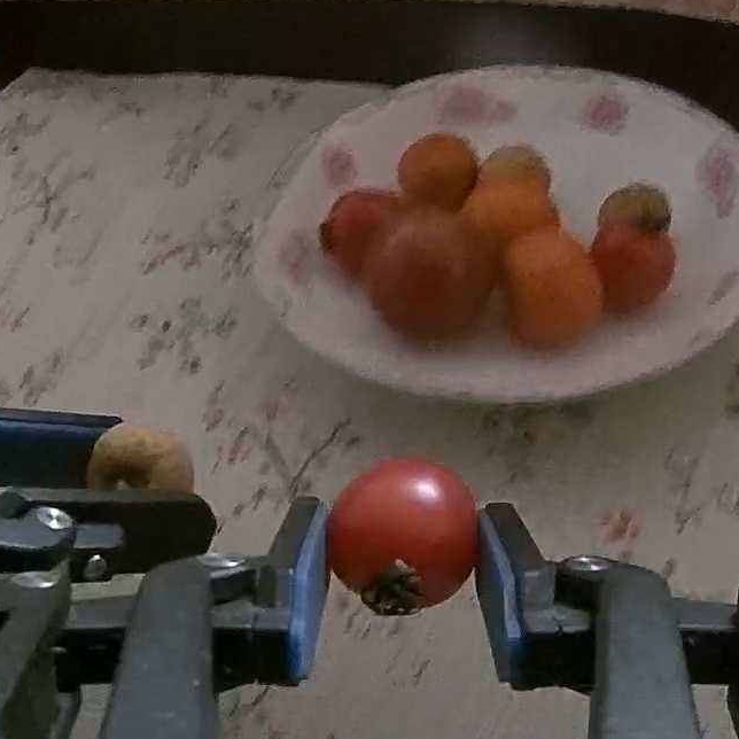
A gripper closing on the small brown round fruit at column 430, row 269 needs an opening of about 4.0 cm.
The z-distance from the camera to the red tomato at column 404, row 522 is 13.4 cm.
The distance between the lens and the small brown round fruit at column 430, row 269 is 26.1 cm.
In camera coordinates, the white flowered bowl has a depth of 33.7 cm.
